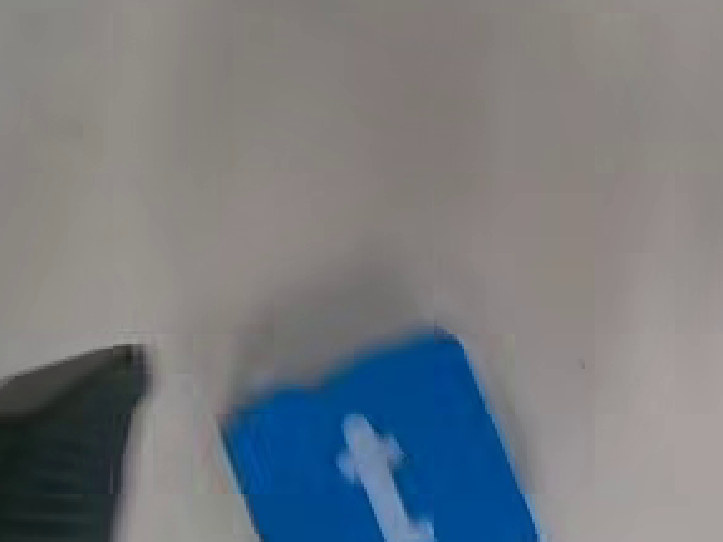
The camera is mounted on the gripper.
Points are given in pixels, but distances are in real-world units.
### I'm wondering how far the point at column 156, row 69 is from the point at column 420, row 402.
Around 6.3 cm.

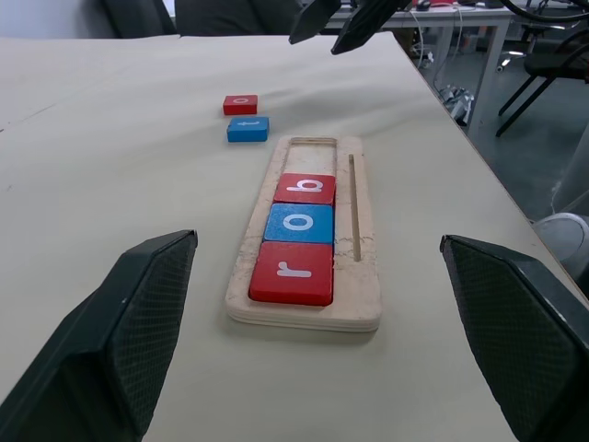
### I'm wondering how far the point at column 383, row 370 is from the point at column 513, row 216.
Around 12.1 cm.

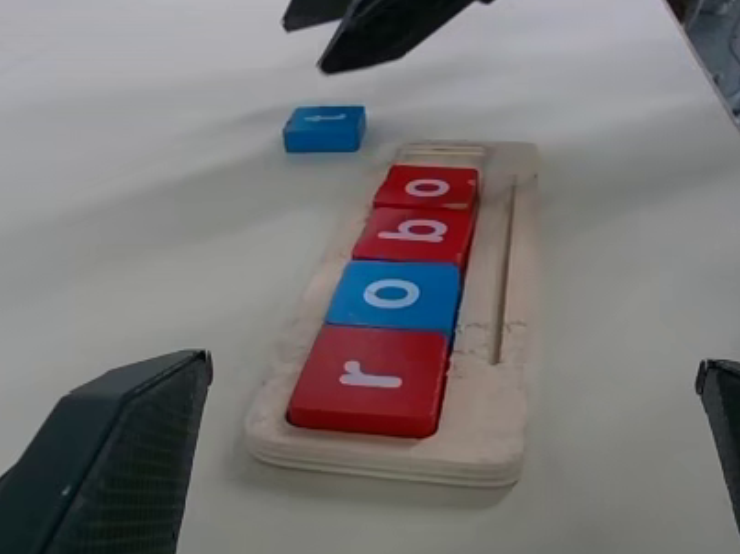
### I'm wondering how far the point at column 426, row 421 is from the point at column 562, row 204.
Around 12.6 cm.

